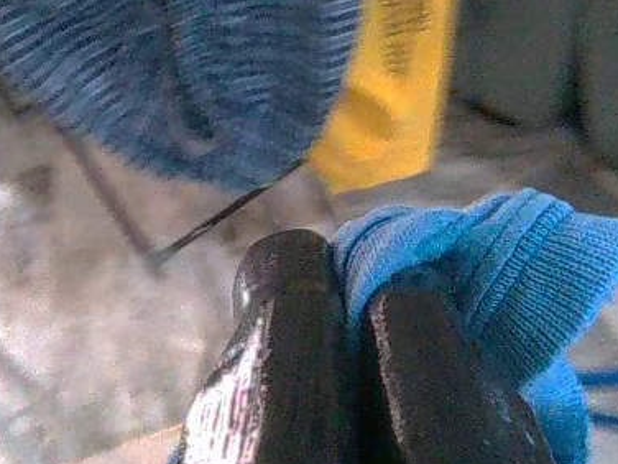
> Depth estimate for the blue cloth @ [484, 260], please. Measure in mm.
85 millimeters from the camera.
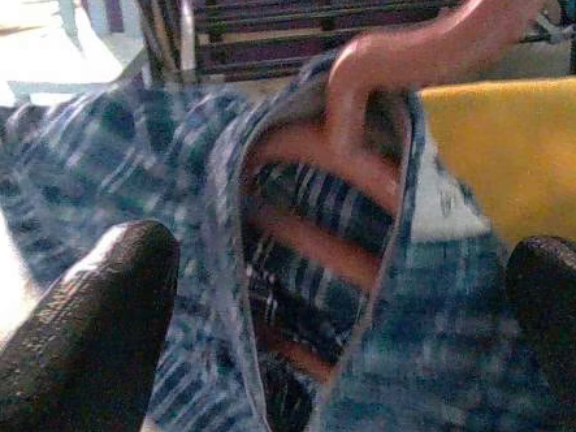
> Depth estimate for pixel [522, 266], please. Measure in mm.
88 millimeters from the camera.
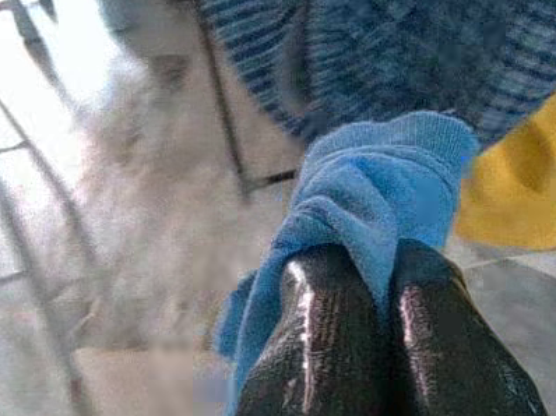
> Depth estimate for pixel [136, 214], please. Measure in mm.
1078 millimeters from the camera.
